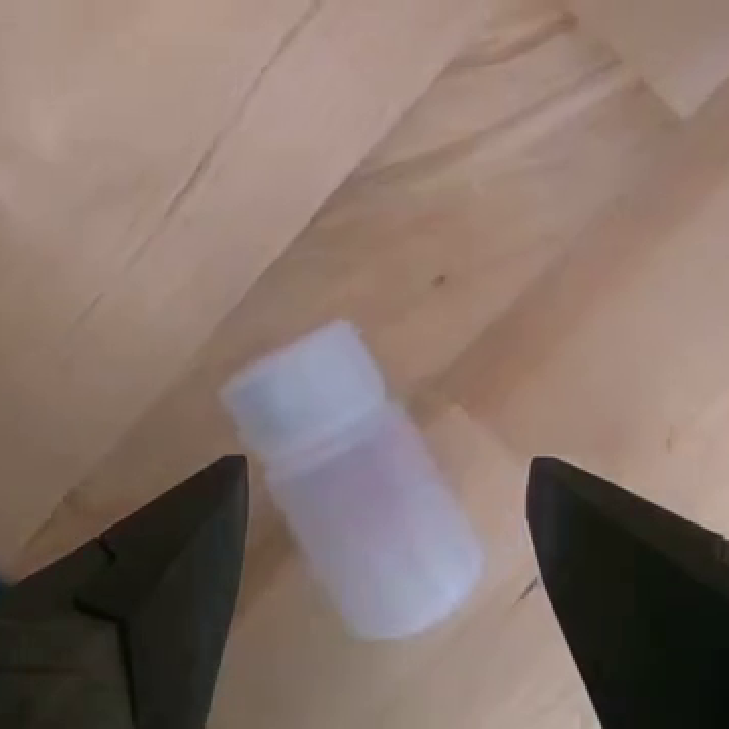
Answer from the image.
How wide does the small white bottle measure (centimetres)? 3.4 centimeters
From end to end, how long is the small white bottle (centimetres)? 6.8 centimeters
